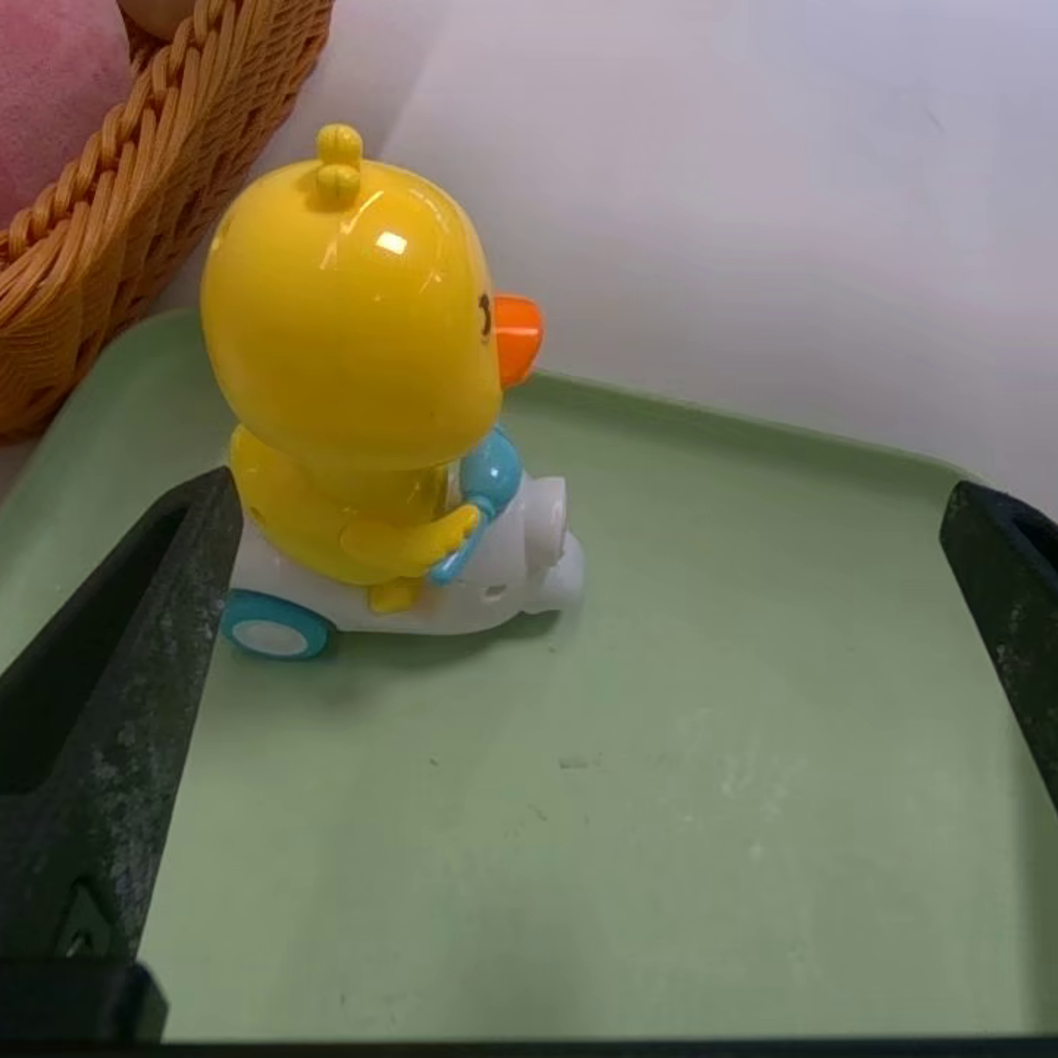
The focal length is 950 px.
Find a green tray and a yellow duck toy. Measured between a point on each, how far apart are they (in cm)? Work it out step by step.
Green tray: at (659, 813), depth ≈ 22.1 cm
Yellow duck toy: at (371, 343), depth ≈ 14.9 cm
Difference in the image plane ≈ 11.0 cm
Depth difference = 22.1 − 14.9 = 7.2 cm
Straight-line distance = √(difference in the image plane² + depth difference²) = √(11.0² + 7.2²) = 13.1 cm
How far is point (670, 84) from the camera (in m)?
0.386
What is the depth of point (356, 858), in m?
0.212
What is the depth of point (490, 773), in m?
0.224
